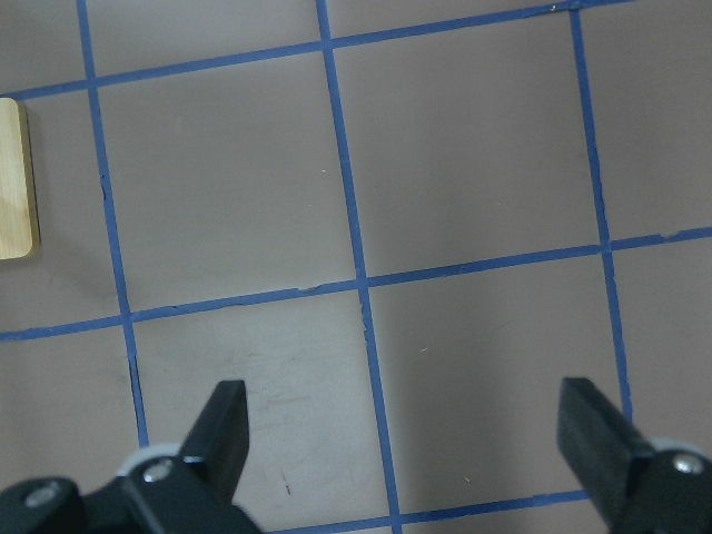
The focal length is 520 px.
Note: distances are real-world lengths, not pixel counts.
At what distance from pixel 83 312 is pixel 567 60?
0.538m

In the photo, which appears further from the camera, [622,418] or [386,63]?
[386,63]

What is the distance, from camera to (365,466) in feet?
1.686

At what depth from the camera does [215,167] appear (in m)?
0.515

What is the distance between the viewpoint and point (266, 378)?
516 millimetres

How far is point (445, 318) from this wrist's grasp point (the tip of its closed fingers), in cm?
35.8

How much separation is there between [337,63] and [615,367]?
1.319ft

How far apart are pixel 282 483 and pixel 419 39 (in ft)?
1.503

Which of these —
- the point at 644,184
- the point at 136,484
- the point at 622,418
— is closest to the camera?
the point at 136,484

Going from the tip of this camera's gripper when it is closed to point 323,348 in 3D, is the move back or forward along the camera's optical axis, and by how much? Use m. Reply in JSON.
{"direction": "forward", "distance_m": 0.355}

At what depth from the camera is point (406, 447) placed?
512 mm

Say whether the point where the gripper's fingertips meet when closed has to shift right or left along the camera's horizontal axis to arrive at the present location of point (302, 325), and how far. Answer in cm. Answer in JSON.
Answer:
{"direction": "left", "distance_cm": 7.4}

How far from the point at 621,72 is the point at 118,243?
52.1cm

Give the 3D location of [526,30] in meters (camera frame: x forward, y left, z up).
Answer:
(0.505, -0.157, 0.228)

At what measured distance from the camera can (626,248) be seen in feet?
1.653

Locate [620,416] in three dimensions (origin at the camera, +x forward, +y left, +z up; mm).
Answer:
(120, -59, -35)

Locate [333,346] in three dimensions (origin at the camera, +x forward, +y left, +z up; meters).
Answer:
(0.514, 0.032, -0.080)

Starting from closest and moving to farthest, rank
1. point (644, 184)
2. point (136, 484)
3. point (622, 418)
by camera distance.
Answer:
1. point (136, 484)
2. point (622, 418)
3. point (644, 184)

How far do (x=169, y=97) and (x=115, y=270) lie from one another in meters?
0.181

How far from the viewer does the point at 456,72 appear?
19.97 inches

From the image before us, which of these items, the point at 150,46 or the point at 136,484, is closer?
the point at 136,484

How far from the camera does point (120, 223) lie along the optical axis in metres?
0.519

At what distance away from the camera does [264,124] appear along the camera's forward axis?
0.513m

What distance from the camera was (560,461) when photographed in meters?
0.508

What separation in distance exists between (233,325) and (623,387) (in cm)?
38.7

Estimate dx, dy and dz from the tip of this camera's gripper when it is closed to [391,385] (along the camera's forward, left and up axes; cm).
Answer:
(35.3, -1.4, -8.0)

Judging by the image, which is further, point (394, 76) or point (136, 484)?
point (394, 76)
